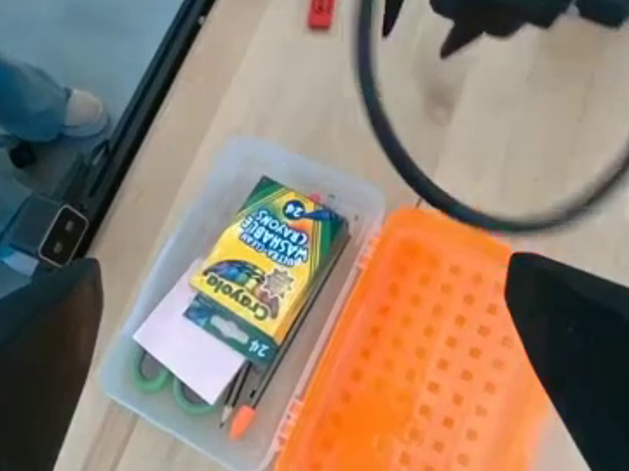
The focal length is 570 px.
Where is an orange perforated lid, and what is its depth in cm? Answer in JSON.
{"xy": [424, 409], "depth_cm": 39.3}
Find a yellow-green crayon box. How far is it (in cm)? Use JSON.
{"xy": [277, 246], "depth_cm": 39.8}
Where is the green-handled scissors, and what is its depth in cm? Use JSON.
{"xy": [152, 374], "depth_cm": 41.1}
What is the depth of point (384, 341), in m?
0.41
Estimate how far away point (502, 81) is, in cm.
47.6
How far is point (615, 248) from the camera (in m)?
0.42
